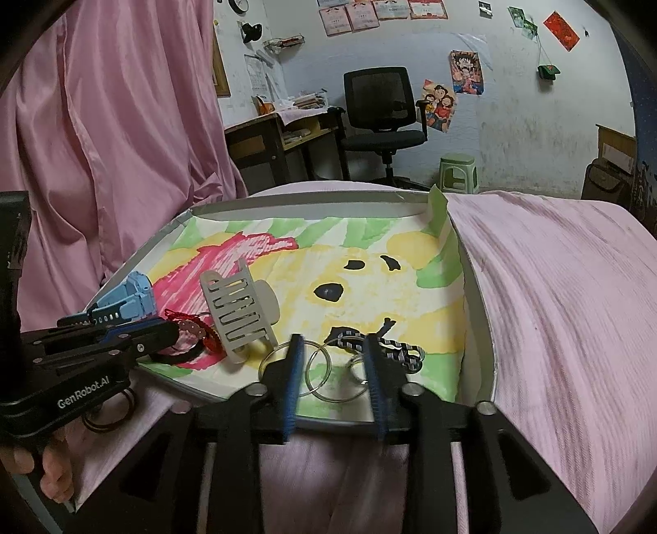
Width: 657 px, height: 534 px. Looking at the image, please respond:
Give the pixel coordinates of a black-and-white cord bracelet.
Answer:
(393, 349)

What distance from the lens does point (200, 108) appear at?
0.658 metres

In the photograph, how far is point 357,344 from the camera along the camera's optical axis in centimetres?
15.2

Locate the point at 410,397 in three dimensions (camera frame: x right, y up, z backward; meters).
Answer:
(0.026, -0.040, -0.073)

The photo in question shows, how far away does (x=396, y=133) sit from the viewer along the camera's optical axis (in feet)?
4.347

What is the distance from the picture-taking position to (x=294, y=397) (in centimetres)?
8.3

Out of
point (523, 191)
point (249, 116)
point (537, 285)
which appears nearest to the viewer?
point (537, 285)

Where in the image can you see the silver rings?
(324, 369)

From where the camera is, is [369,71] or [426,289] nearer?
[426,289]

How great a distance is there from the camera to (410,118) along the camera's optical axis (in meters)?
1.389

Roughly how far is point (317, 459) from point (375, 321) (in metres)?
0.097

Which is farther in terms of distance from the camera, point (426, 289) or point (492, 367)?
point (426, 289)

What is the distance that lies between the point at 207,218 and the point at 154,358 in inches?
9.88

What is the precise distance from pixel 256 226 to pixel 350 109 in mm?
1578

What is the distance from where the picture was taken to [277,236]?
0.928 ft

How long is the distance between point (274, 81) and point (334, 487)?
2.052 m

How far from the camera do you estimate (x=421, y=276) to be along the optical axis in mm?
196

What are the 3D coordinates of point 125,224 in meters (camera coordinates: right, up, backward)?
(-0.571, 0.146, -0.518)

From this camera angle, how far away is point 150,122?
52.3 cm
